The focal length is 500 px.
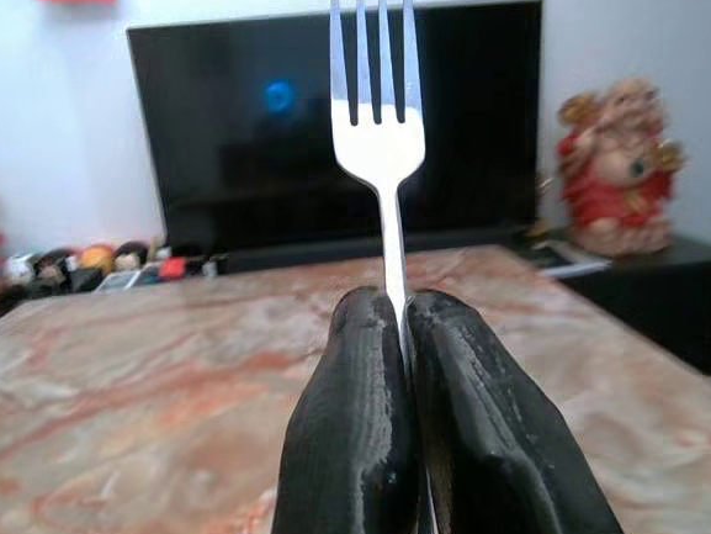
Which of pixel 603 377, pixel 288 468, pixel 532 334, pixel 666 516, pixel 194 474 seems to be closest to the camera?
pixel 288 468

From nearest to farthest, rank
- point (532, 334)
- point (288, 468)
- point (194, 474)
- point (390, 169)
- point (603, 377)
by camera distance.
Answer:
point (288, 468)
point (390, 169)
point (194, 474)
point (603, 377)
point (532, 334)

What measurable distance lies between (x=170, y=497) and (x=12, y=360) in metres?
0.410

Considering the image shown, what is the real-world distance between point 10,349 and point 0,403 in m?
0.173

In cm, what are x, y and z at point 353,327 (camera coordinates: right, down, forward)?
(0.0, 1.0, 7.9)

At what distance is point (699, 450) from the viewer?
373mm

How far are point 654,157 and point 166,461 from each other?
1400 mm

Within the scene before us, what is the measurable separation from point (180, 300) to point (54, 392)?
0.951 ft

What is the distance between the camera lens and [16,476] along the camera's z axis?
1.359ft

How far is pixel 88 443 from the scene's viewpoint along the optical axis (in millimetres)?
449

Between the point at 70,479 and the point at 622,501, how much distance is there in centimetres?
42.3

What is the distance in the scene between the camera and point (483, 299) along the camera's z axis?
0.684 meters

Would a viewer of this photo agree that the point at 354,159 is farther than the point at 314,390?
Yes

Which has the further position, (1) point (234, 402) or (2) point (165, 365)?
(2) point (165, 365)

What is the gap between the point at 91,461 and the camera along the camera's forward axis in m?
0.423

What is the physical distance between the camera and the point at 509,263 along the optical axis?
0.825 meters

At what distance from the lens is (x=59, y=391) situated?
1.798 feet

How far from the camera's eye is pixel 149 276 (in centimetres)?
127.5

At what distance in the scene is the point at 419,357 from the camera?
0.080 m

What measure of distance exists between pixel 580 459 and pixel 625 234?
4.631 ft

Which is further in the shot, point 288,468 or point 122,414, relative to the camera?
point 122,414

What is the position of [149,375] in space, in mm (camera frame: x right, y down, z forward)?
(-237, 125, 562)

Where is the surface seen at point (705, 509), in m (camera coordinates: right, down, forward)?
(0.226, 0.157, 0.321)
